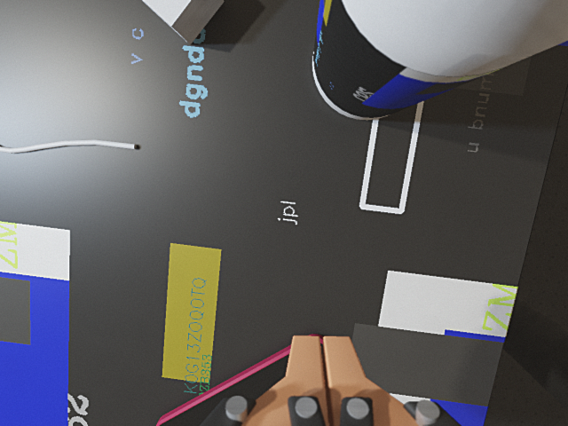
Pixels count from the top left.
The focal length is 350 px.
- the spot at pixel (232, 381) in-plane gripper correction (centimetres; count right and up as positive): (-4.9, -13.4)
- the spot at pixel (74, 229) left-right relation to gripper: left
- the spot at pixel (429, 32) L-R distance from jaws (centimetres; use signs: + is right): 2.0
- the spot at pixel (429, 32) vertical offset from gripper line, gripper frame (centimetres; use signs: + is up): 8.3
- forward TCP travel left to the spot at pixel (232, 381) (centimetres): 10.5
